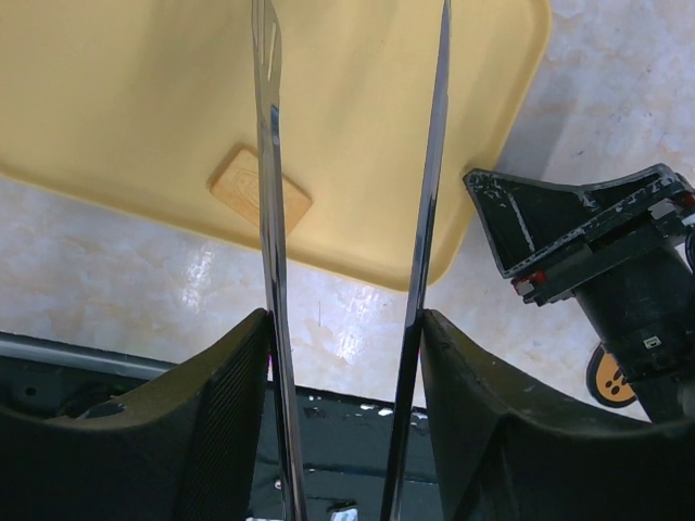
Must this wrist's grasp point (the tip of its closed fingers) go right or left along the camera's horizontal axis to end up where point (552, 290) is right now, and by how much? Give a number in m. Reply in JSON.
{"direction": "right", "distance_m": 0.113}

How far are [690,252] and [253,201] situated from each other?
0.239m

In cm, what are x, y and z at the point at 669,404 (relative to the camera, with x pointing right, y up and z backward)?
(16.0, -7.1, -23.1)

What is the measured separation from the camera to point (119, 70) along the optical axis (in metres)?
0.258

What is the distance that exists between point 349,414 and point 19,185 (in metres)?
0.271

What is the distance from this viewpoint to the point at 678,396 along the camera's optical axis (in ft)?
0.743

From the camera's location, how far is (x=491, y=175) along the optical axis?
0.994ft

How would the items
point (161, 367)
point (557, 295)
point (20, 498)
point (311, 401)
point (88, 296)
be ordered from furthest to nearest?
1. point (311, 401)
2. point (161, 367)
3. point (88, 296)
4. point (557, 295)
5. point (20, 498)

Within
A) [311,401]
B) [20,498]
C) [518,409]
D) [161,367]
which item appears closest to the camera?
[20,498]

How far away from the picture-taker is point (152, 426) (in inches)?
2.37

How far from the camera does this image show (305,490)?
372 mm

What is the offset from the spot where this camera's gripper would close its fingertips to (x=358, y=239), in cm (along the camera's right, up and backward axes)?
(0.8, 3.4, -17.6)

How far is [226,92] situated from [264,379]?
0.663ft

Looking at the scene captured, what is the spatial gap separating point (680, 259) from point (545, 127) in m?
0.138

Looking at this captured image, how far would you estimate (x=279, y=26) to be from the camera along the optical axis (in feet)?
0.875

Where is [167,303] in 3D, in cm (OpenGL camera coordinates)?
(-11.8, -2.8, -30.8)

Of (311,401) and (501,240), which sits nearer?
(501,240)

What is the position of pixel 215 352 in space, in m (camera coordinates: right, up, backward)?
(-0.030, -0.021, -0.107)

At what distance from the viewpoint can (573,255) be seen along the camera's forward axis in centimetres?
25.5

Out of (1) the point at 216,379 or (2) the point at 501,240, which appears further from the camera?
(2) the point at 501,240

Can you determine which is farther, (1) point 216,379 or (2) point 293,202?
(2) point 293,202

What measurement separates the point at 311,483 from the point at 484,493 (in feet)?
1.070

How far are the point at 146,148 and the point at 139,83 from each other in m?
0.036

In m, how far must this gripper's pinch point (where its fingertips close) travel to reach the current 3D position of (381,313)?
0.204

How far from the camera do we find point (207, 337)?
0.322m

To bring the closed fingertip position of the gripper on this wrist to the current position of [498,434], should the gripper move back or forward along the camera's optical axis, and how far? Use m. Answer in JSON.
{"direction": "back", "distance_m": 0.075}

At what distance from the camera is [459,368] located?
9.9 centimetres
